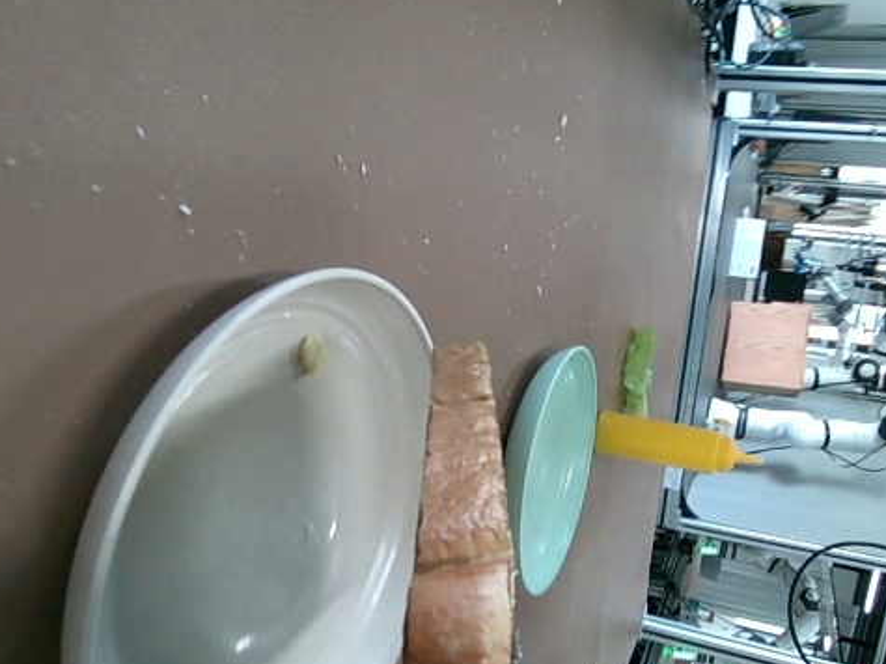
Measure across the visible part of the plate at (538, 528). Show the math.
Real size ≈ 18.8 cm
Edge pixels: (535, 594), (559, 353)
Size in pixels = √((559 − 535)² + (594 − 353)²) = 242 px
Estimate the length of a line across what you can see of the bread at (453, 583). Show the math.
Real size ≈ 1.8 cm
Edge pixels: (412, 582), (511, 586)
Size in pixels = √((511 − 412)² + (586 − 582)²) = 99 px
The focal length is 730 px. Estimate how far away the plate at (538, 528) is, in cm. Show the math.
Distance from the camera = focal length × real size ÷ size in pixels = 730 × 18.8 ÷ 242 = 56.7 cm
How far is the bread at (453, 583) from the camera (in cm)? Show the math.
Distance from the camera = focal length × real size ÷ size in pixels = 730 × 1.8 ÷ 99 = 13.3 cm
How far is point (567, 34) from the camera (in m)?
0.498
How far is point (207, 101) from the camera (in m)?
0.207
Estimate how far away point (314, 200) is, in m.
0.261
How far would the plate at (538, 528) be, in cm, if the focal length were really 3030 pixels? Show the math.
Distance from the camera = focal length × real size ÷ size in pixels = 3030 × 18.8 ÷ 242 = 235.4 cm
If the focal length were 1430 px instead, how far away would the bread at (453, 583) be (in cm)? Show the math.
Distance from the camera = focal length × real size ÷ size in pixels = 1430 × 1.8 ÷ 99 = 26.0 cm
